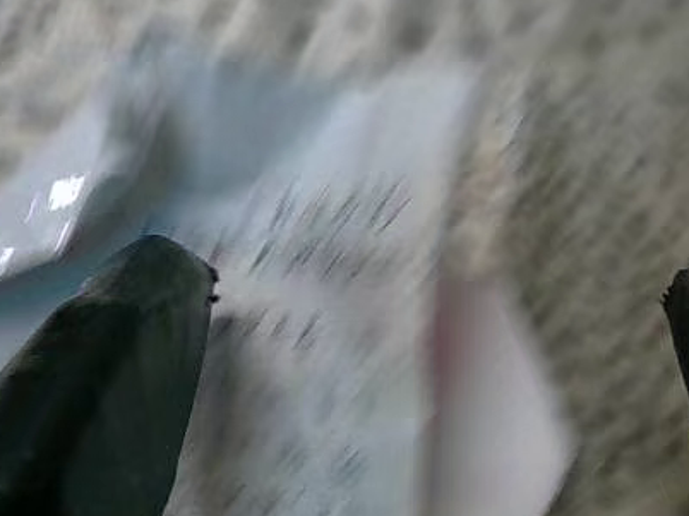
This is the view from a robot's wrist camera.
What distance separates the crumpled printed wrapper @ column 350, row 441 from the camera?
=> 4.0 in
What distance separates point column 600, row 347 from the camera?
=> 5.1 in
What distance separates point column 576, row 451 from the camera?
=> 4.6 in
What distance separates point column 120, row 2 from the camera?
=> 6.4 in
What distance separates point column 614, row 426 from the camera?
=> 4.7 in
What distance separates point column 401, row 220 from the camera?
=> 4.7 in
